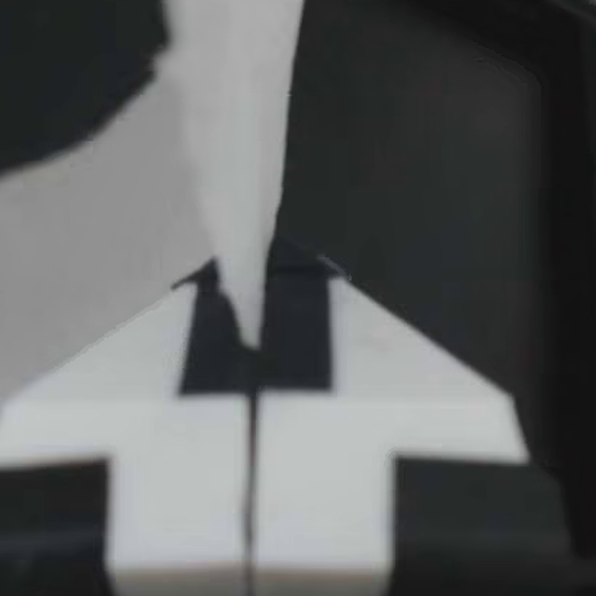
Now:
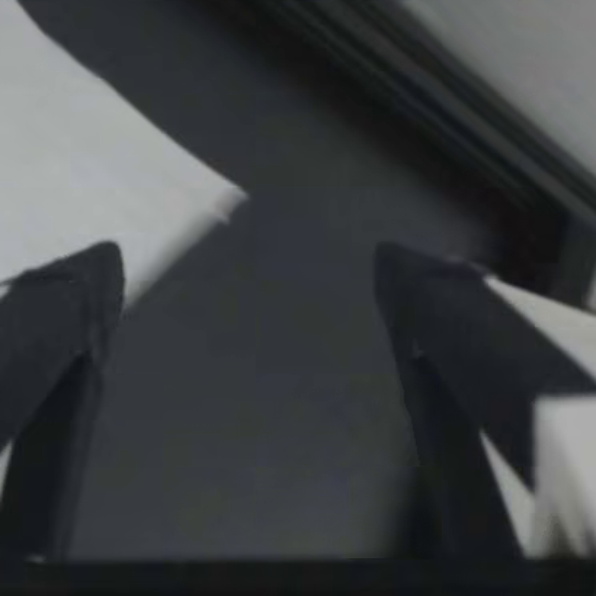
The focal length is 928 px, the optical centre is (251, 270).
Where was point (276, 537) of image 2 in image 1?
[431, 225]
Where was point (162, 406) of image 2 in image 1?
[322, 137]
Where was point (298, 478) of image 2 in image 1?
[436, 190]
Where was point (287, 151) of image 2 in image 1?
out of view
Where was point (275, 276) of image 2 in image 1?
[379, 67]
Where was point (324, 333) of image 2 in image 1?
[426, 102]
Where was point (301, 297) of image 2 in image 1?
[402, 80]
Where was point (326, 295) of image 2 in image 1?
[420, 80]
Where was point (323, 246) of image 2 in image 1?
[408, 51]
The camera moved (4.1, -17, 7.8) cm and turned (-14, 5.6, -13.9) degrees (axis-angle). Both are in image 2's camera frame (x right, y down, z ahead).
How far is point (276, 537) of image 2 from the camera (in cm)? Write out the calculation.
Same point in image 1: (431, 225)
Lens distortion: small
Corrected for the turn = (431, 225) rotated by (14, -5.6, 13.9) degrees = (377, 30)
Shift in y = 30 - 537 = -507 px
Pixels from centre = 30 - 270 = -240 px
Depth = (focal length * move down - pixels from centre * move ahead) / shift = (928 * (-17) - (-240) * 7.8) / (-507) = (-15776 - (-1872)) / (-507) = -13904 / (-507) = 27.4 cm
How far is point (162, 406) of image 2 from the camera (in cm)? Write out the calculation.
Same point in image 1: (322, 137)
Lens distortion: small
Corrected for the turn = (322, 137) rotated by (14, -5.6, 13.9) degrees = (294, -93)
Shift in y = -93 - 406 = -499 px
Pixels from centre = -93 - 270 = -363 px
Depth = (focal length * move down - pixels from centre * move ahead) / shift = (928 * (-17) - (-363) * 7.8) / (-499) = (-15776 - (-2831.4)) / (-499) = -12944.6 / (-499) = 25.9 cm
